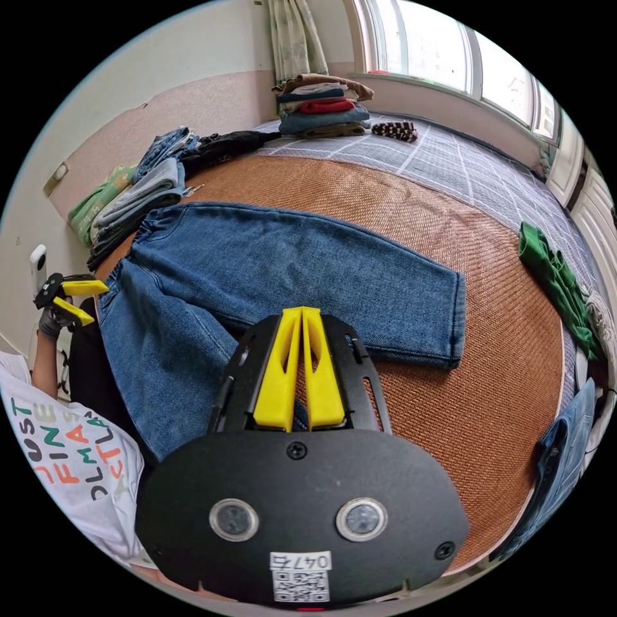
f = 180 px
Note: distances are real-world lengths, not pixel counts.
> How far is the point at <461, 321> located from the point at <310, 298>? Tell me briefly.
Looks like 25.3cm.
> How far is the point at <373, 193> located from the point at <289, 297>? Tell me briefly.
Looks like 40.7cm.
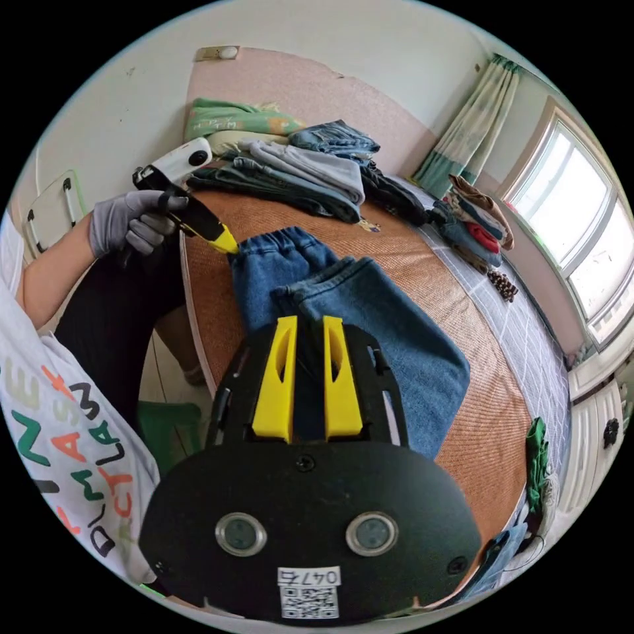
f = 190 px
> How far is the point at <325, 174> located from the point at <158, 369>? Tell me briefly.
Looks like 135.4cm.
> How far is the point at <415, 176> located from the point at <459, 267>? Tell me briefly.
Looks like 231.4cm.
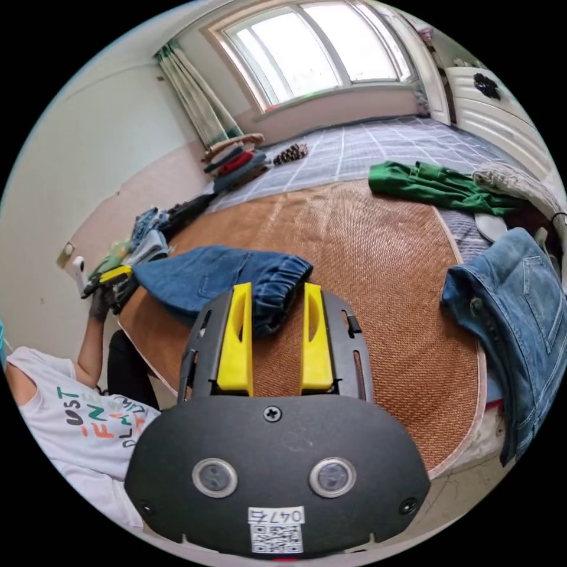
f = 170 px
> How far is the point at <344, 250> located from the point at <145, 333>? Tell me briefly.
Looks like 88.0cm.
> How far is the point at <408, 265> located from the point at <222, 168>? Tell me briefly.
Looks like 139.3cm.
